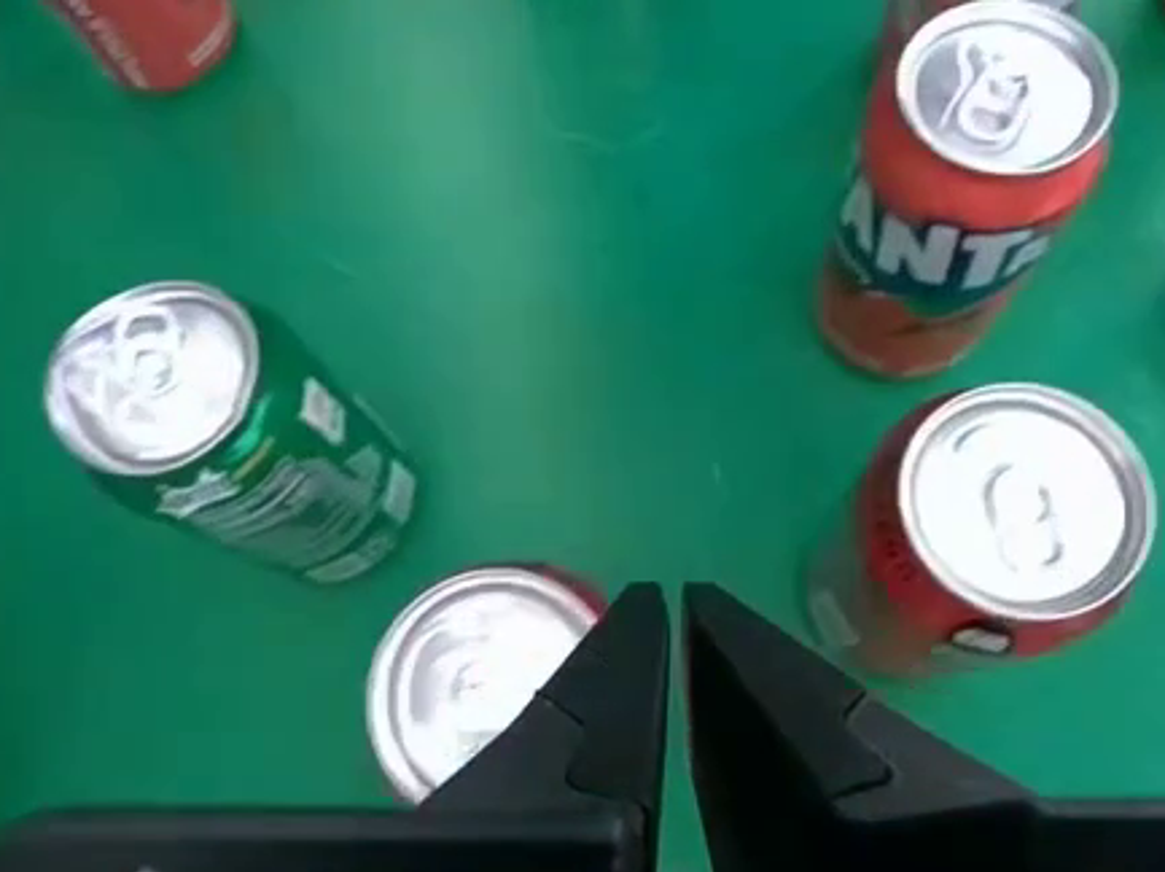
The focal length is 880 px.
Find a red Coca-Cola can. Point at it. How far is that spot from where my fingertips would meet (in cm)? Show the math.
Where the fingertips would meet: at (687, 629), depth: about 10.9 cm
Red Coca-Cola can: at (975, 563), depth: about 18.9 cm
Ahead = object depth - fingertip depth = 18.9 - 10.9 = 8.0 cm
Right of the fingertips: about 7.0 cm
Down from the fingertips: about 0.0 cm
Total distance = sqrt(ahead^2 + right^2 + down^2) = sqrt(8.0^2 + 7.0^2 + 0.0^2) = 10.6 cm
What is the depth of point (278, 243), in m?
0.374
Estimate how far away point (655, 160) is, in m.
0.370
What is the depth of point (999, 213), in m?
0.225
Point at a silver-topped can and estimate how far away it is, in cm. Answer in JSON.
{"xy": [211, 426], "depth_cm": 21.5}
